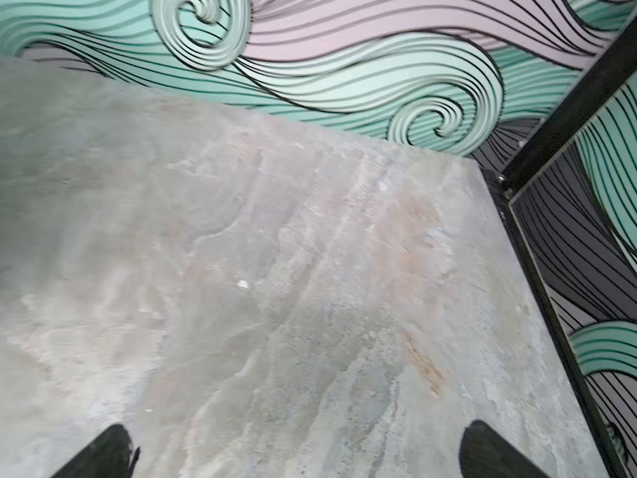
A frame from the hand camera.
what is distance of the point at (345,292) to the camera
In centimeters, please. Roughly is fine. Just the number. 32
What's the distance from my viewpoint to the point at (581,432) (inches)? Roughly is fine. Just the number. 12
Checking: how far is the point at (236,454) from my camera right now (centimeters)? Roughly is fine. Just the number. 22
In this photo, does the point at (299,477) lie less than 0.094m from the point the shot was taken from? No.
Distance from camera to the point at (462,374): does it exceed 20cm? Yes.
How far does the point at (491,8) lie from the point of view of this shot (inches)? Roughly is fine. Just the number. 16
